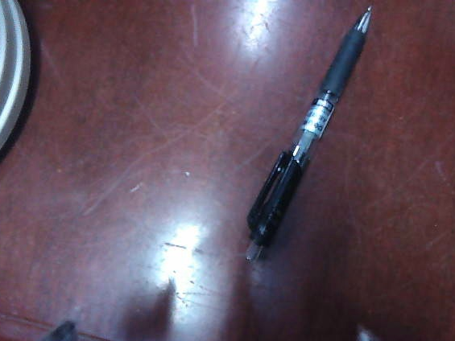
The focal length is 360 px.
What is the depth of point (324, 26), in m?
0.200
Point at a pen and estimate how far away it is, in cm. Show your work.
Pixel: (270, 207)
Opposite edges: (246, 255), (361, 16)
Size in pixels = √((361 - 246)² + (255 - 16)²) = 265 px
Physical size ≈ 14.3 cm
Distance from the camera = focal length × physical size / size in pixels = 360 × 14.3 / 265 = 19.4 cm
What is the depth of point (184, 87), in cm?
19.3
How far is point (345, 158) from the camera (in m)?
0.190
